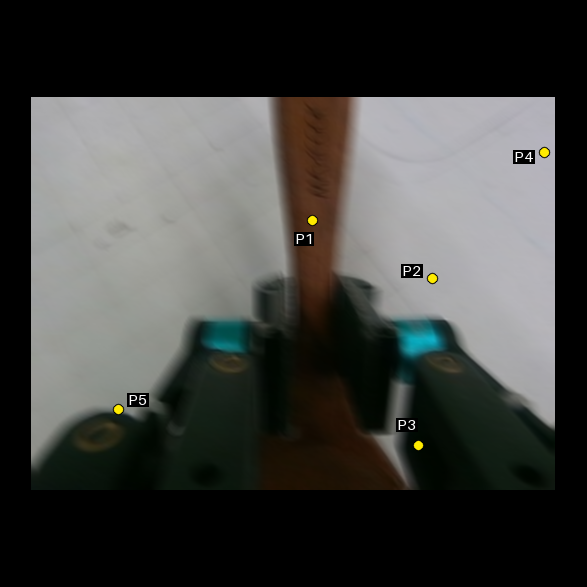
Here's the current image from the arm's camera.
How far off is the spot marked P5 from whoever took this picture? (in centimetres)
About 12.7 cm
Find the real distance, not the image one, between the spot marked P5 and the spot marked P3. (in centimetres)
About 10.7 cm
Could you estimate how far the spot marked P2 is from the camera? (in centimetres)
About 14.4 cm
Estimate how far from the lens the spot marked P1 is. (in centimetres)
About 8.7 cm
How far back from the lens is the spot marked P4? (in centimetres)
About 16.2 cm
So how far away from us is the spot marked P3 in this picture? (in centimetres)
About 6.8 cm
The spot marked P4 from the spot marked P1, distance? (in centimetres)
About 13.8 cm
